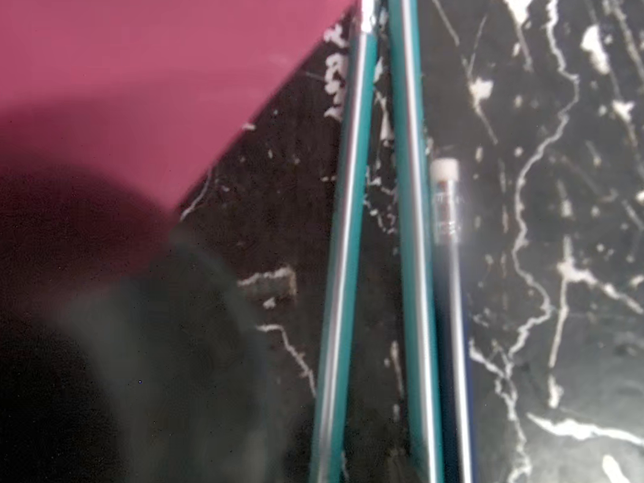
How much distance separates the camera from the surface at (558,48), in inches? Its depth is about 3.4 inches.
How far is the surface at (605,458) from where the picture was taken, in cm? The surface at (605,458) sits about 7.7 centimetres away.
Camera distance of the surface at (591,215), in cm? That's 8.1 centimetres.
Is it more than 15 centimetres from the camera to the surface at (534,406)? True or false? false
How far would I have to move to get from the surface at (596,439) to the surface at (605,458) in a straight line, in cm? The distance is about 0.3 centimetres.
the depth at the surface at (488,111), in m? Maybe 0.088 metres.
